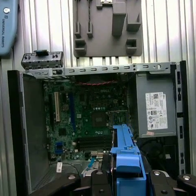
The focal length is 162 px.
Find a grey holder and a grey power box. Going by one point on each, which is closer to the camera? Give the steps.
Grey holder: at (106, 28), depth ≈ 48.2 cm
Grey power box: at (154, 83), depth ≈ 33.8 cm
Comparison: 33.8 < 48.2
Closer: grey power box
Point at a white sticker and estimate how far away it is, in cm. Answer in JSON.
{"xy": [156, 110], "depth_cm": 33.9}
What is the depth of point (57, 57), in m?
0.36
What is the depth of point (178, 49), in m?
0.49
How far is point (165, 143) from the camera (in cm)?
35.1
